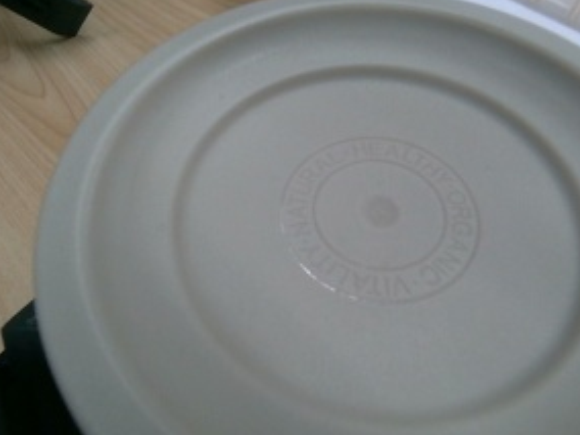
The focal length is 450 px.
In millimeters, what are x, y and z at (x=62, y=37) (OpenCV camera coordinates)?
(-127, -100, 253)

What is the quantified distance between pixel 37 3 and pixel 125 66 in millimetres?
50

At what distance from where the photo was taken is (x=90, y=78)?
232 millimetres

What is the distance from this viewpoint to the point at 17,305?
16.1 cm

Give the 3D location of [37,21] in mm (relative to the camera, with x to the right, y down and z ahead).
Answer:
(-131, -102, 236)

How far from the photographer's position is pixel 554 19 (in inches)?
9.94

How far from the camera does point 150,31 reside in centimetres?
25.4

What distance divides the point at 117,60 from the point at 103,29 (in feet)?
0.103

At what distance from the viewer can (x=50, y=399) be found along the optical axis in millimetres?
62

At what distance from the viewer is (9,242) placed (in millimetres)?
177

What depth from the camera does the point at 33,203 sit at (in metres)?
0.187

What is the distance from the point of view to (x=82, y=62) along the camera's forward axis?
0.240 m

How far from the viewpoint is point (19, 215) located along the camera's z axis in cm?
18.4

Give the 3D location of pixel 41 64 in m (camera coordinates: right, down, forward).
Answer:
(-0.130, -0.081, 0.239)
